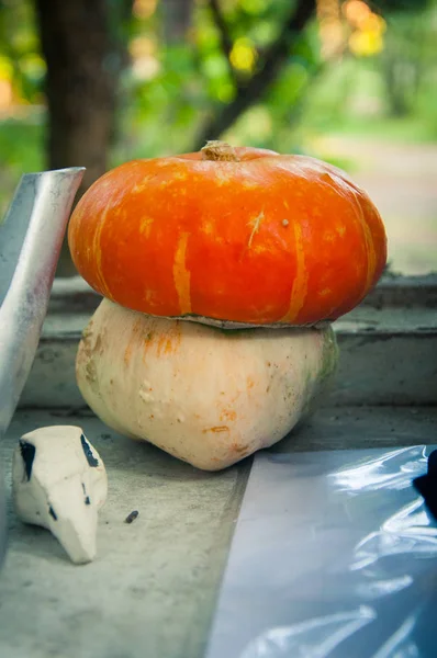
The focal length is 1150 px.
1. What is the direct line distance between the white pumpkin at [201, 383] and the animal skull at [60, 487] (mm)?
106 millimetres
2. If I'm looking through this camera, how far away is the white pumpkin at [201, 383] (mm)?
640 millimetres
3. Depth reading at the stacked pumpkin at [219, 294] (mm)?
624 millimetres
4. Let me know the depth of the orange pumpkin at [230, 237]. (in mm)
618 millimetres
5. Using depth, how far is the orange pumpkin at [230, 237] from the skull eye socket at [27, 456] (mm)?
158 millimetres
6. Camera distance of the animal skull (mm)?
577 millimetres
